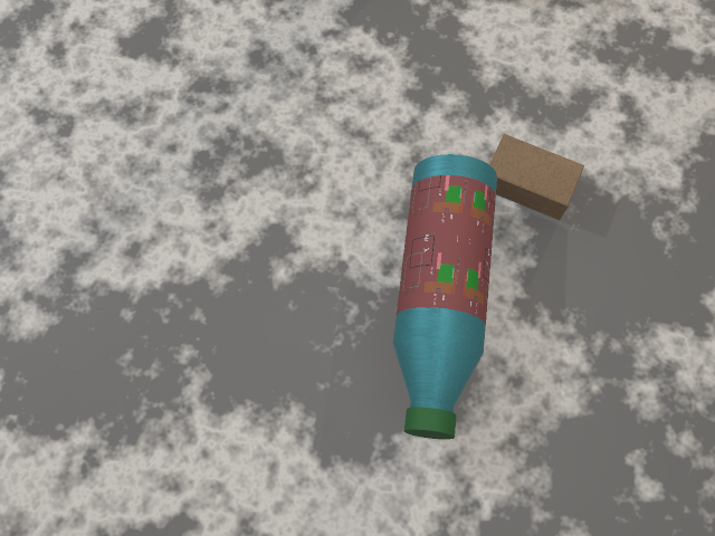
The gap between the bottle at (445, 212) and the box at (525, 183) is 0.4 cm.
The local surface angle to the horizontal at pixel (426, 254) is 32°.
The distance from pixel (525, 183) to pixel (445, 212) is 7.6 cm.
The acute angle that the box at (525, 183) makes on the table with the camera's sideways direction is 25°.
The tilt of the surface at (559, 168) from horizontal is 0°.
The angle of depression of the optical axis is 70°.
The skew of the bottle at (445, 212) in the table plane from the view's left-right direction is 82°.
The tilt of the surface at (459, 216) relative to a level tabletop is 7°.
